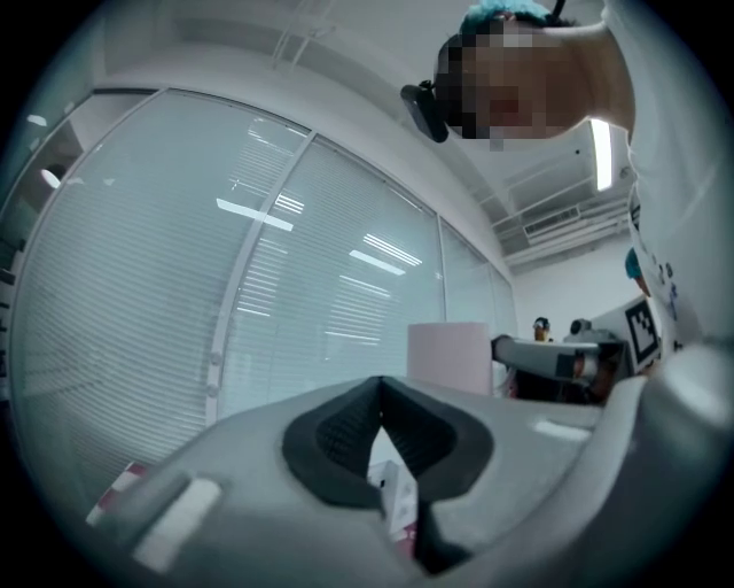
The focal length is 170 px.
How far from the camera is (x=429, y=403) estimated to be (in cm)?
7.0

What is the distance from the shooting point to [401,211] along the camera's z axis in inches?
44.68

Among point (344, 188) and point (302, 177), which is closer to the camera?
point (302, 177)

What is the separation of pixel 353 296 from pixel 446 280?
83.1 centimetres

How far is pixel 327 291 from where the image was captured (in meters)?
0.69

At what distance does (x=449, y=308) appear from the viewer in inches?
46.93

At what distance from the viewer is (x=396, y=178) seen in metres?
1.18

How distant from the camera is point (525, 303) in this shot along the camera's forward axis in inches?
92.83

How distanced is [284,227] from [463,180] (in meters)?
2.74

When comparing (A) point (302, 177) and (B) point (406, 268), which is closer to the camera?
(A) point (302, 177)

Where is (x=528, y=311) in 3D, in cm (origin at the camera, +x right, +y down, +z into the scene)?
(266.2, 32.2, 229.3)

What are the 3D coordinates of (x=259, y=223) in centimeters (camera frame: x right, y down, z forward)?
(-42.4, -26.9, 57.9)

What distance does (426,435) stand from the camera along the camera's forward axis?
0.208ft

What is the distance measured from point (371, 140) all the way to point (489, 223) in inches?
96.48

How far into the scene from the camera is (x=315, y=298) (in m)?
0.66

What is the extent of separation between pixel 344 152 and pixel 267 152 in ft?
1.74

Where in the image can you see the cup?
[450,357]
